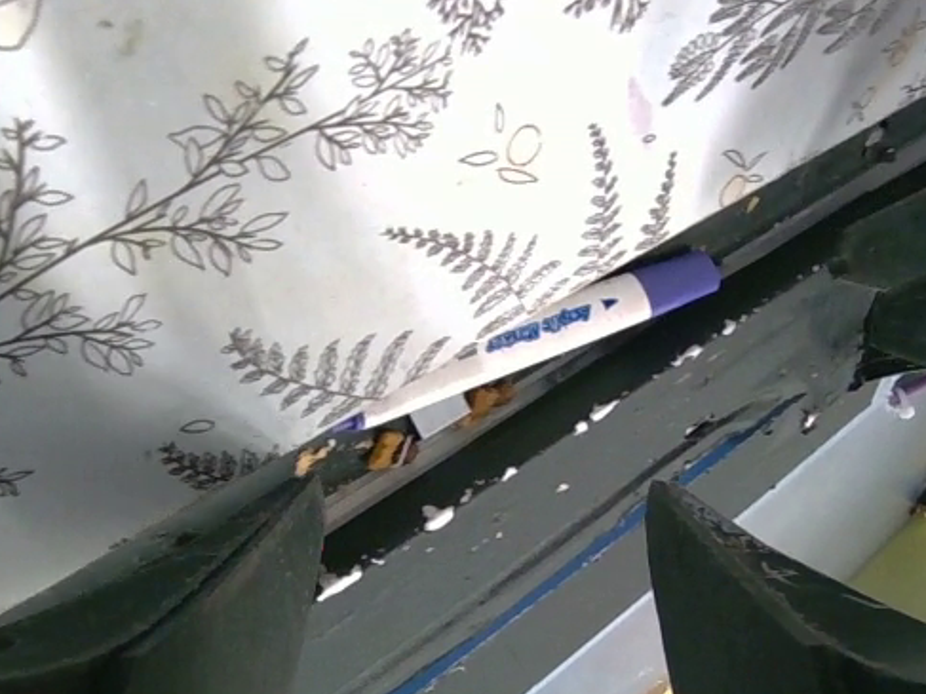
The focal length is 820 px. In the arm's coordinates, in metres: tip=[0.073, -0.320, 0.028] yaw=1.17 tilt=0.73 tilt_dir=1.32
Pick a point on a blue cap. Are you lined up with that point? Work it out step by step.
Blue cap: at (681, 278)
Where the gripper would land if lowered vertically: (398, 420)
Error right in the image ≈ 0.090 m
Error up in the image ≈ -0.008 m (as if seen from straight overhead; perspective puts the point's pixel above the landing spot)
Image right, in the arm's axes = (cos(yaw), sin(yaw)) = (cos(1.17), sin(1.17)) = (0.390, 0.921)
Image up, in the arm's axes = (-sin(yaw), cos(yaw)) = (-0.921, 0.390)
Move = error right × image right + error up × image up = 0.090 × (0.390, 0.921) + (-0.008) × (-0.921, 0.390) = (0.042, 0.080) m
Goal = tip + move = (0.073, -0.320) + (0.042, 0.080) = (0.115, -0.240) m
Distance to move = √(0.042² + 0.080²) = 0.090 m
Lined up (within 0.02 m)? 0.090 ≥ 0.02, so no
